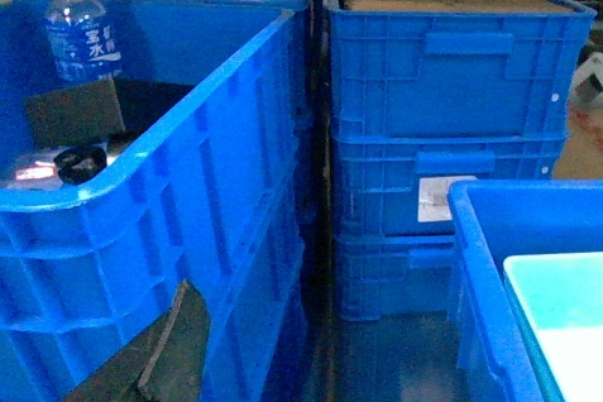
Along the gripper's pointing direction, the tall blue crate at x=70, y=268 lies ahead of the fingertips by 11.7cm.
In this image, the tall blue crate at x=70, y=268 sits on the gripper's left.
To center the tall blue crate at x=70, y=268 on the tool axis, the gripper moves 15.4cm to the left and 8.3cm down.
